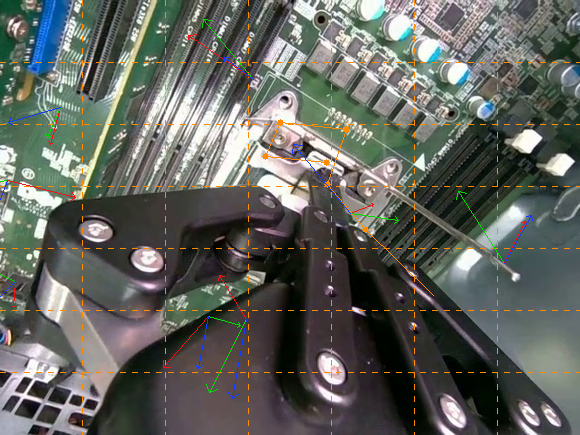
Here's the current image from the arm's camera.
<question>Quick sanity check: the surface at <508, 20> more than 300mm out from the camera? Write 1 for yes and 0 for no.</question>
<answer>0</answer>
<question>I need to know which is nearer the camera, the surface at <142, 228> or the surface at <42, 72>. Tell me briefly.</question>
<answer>The surface at <142, 228>, I think.</answer>
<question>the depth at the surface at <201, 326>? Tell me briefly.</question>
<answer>68mm.</answer>
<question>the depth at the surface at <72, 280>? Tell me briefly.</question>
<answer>About 67mm from the camera.</answer>
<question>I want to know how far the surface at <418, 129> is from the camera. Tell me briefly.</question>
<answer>Estimated at 145mm.</answer>
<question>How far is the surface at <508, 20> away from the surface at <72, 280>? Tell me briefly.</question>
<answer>Approximately 162mm.</answer>
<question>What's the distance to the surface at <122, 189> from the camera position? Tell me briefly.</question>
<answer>Roughly 161mm.</answer>
